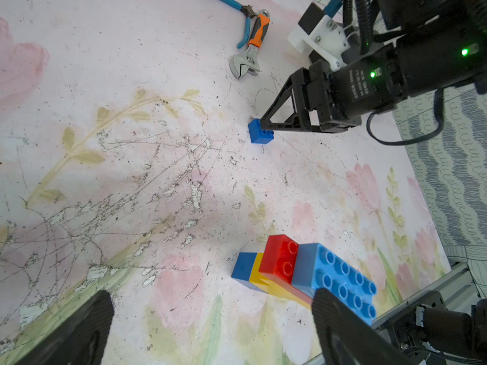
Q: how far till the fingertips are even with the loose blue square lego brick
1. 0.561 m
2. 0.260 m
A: 2
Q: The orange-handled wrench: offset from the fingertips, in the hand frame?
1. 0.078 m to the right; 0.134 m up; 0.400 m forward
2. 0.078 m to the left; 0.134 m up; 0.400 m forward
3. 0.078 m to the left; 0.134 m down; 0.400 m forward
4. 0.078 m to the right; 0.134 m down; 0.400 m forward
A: 1
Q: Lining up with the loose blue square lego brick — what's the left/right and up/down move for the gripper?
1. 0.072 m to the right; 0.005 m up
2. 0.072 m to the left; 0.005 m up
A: 1
